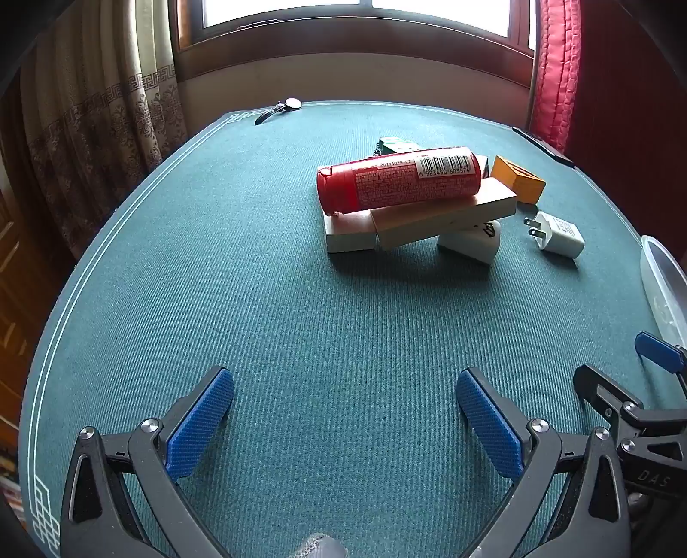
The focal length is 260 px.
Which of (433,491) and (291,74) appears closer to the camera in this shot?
(433,491)

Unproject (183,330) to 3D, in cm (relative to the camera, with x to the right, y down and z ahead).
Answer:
(-8.9, 2.2, 12.6)

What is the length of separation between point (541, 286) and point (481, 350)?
0.08 meters

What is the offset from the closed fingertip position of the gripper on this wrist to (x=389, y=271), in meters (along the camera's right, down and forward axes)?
(0.026, -0.046, 0.021)

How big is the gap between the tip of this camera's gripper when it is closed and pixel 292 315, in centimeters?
3.4

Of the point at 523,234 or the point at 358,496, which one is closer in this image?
the point at 358,496

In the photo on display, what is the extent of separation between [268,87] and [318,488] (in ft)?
2.65

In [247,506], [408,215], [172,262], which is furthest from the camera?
[172,262]

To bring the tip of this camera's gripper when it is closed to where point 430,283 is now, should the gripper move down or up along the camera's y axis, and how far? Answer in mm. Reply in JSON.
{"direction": "up", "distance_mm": 39}

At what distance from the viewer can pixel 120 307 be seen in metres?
0.14

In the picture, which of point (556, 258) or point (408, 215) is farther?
point (556, 258)

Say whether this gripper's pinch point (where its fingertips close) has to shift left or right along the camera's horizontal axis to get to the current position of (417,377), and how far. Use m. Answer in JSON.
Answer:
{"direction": "right", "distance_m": 0.033}

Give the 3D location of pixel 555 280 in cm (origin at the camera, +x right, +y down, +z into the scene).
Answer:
(15.6, -0.8, 14.9)

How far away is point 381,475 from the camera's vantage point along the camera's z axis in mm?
86

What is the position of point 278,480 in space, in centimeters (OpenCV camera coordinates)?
(-2.6, 7.6, 8.4)

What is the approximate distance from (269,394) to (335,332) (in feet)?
0.14

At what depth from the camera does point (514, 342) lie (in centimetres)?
12.1

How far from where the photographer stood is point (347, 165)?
5.28 inches

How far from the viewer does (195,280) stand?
14.9 cm

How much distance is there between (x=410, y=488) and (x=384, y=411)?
0.04 meters

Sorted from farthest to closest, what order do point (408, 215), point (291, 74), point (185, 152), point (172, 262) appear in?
1. point (291, 74)
2. point (185, 152)
3. point (172, 262)
4. point (408, 215)

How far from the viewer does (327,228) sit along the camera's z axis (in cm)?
15.2

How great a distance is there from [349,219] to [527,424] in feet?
0.45

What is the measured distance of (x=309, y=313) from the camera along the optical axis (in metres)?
0.13

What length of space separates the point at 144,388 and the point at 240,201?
0.16m

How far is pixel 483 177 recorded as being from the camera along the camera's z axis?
176 mm

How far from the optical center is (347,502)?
0.08 m
